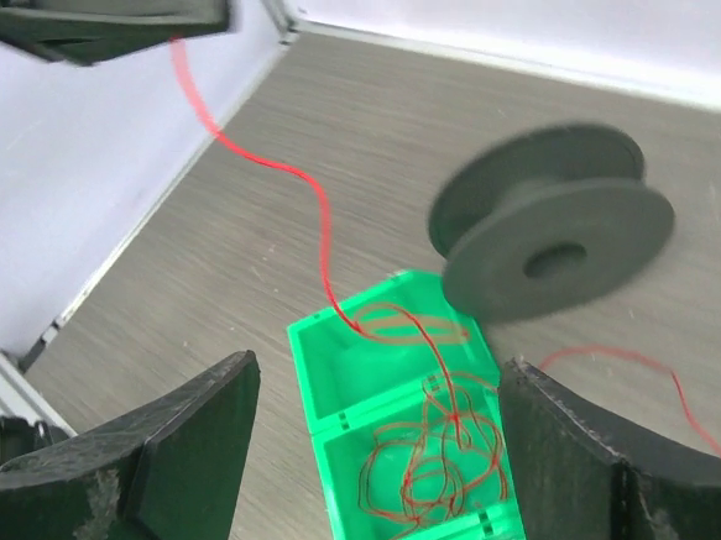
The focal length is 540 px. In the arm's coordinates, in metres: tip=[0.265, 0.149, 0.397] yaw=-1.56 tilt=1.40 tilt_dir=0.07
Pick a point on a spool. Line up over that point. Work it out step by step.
Spool: pixel (552, 223)
Going straight down, the gripper lands at: (520, 528)
Gap right in the image ~ 0.065 m
Gap up in the image ~ 0.197 m
Image right, in the arm's axes = (cos(yaw), sin(yaw)) = (cos(-1.56), sin(-1.56)) = (0.011, -1.000)
Image up, in the arm's axes = (-sin(yaw), cos(yaw)) = (1.000, 0.011)
Move = gap right * image right + gap up * image up = 0.065 * (0.011, -1.000) + 0.197 * (1.000, 0.011) = (0.198, -0.063) m
Goal = tip + move = (0.265, 0.149) + (0.198, -0.063) = (0.463, 0.086) m
Length of the move = sqrt(0.198**2 + (-0.063)**2) = 0.208 m
Lined up before the move (within 0.02 m)? 0.208 >= 0.02, so no
